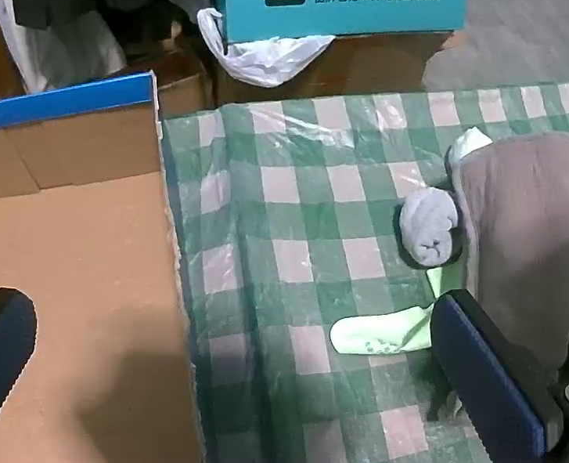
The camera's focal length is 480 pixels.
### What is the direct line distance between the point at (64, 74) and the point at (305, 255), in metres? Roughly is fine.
0.62

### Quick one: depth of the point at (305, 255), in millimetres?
364

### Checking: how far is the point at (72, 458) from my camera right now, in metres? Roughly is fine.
0.29

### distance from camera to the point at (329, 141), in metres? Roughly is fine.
0.42

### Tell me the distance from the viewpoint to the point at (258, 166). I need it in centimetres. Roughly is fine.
39

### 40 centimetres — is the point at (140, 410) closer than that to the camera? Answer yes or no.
yes

